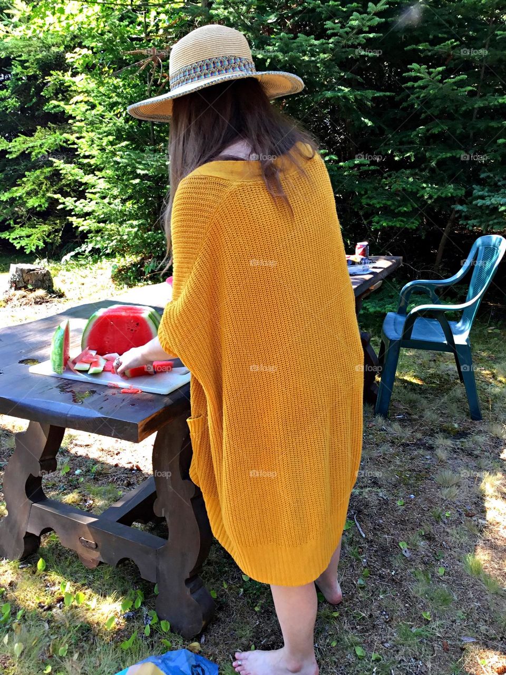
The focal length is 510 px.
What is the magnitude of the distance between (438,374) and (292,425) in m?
3.29

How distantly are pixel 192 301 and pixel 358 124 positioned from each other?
4543 mm

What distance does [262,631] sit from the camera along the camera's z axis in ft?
6.18

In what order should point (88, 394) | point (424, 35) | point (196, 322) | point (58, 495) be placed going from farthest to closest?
point (424, 35) > point (58, 495) > point (88, 394) > point (196, 322)

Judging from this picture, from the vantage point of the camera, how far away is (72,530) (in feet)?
6.78

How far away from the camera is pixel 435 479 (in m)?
2.88

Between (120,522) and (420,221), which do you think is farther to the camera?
(420,221)

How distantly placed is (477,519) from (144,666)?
1751mm

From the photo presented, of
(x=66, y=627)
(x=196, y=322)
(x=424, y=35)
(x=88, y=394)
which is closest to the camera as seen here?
(x=196, y=322)

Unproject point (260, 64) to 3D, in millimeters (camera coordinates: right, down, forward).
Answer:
(68, -2611, 4895)

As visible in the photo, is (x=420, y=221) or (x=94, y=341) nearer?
(x=94, y=341)

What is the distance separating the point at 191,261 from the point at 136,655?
4.66ft

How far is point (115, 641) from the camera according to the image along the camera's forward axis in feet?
6.07

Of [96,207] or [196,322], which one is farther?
[96,207]

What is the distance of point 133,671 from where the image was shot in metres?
1.53

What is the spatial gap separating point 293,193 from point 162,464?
107 cm

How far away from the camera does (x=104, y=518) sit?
2.11 metres

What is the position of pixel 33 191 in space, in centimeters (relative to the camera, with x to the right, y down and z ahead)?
(-344, -229, 801)

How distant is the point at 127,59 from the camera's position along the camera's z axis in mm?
5824

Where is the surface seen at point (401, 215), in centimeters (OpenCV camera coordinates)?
(155, -126, 531)

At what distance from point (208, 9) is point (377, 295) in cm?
326

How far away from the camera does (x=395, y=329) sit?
365 cm

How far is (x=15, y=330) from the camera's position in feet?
7.12
